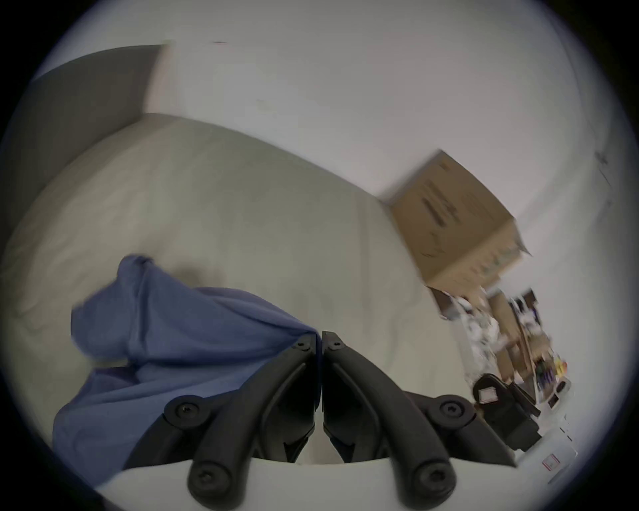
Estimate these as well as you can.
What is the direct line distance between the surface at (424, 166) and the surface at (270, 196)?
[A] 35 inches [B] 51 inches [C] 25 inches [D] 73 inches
[A]
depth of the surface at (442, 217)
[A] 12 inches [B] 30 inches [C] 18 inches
[B]
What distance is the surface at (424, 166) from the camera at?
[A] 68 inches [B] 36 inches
[B]
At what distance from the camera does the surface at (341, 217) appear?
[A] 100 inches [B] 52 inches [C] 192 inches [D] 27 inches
[D]
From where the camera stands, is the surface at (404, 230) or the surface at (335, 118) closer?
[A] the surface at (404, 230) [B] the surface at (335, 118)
[B]
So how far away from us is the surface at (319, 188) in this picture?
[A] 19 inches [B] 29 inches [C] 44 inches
[B]
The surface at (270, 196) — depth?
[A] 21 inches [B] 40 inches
[A]
